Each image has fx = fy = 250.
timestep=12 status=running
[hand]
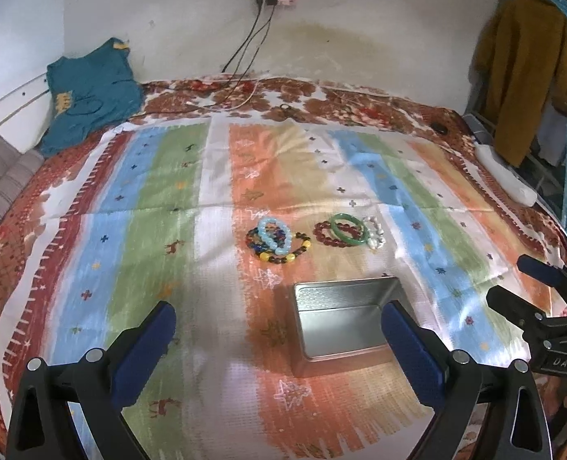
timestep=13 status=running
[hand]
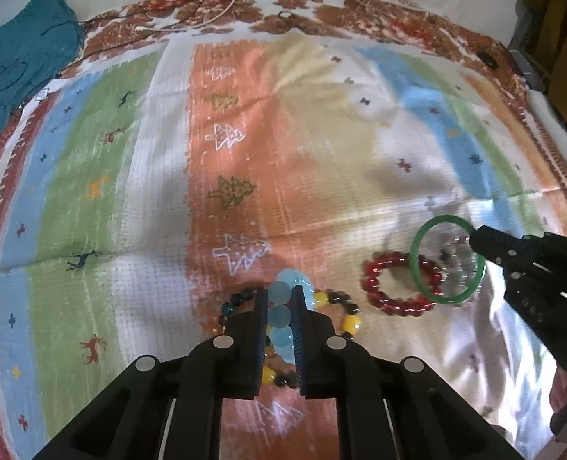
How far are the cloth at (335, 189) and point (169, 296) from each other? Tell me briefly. Approximately 168 millimeters.
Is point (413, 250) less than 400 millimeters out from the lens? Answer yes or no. yes
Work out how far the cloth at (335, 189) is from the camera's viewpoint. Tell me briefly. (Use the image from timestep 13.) Estimated at 225 millimeters.
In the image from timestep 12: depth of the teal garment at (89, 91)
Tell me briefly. Maybe 608 millimeters.
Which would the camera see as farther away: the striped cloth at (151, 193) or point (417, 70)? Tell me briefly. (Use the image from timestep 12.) It would be point (417, 70).
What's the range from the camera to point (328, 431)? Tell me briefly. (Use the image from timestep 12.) Close to 195 millimeters.
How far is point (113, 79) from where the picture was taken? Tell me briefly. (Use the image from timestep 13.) Somewhere near 294 millimeters.
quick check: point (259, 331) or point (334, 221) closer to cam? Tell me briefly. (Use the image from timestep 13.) Point (259, 331) is nearer.
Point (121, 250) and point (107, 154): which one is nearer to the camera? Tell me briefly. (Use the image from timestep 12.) The nearer one is point (121, 250).
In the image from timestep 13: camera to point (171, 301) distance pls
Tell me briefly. It's 168 millimeters away.
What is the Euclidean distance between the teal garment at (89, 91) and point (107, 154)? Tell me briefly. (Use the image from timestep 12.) They're about 404 millimeters apart.
